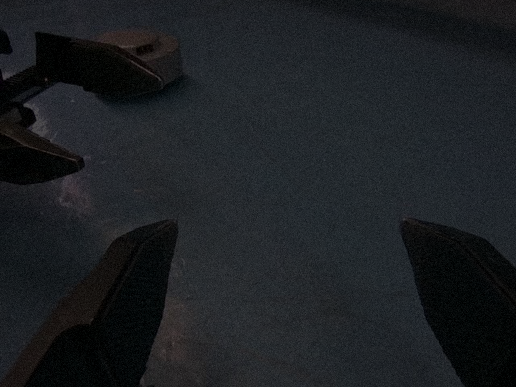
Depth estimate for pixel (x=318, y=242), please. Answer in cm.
Maybe 18 centimetres.
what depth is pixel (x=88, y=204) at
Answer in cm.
Roughly 21 centimetres.
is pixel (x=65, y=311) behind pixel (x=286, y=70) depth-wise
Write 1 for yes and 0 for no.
0
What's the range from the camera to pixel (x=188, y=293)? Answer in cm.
Roughly 16 centimetres.
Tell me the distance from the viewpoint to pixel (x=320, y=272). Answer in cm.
I'd estimate 17 centimetres.
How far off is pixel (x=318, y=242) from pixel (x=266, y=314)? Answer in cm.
5 centimetres or so.
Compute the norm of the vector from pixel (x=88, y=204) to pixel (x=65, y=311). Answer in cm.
Roughly 17 centimetres in a straight line.
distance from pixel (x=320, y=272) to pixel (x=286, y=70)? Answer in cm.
Straight line: 28 centimetres.
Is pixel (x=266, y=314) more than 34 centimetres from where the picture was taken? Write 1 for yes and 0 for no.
0
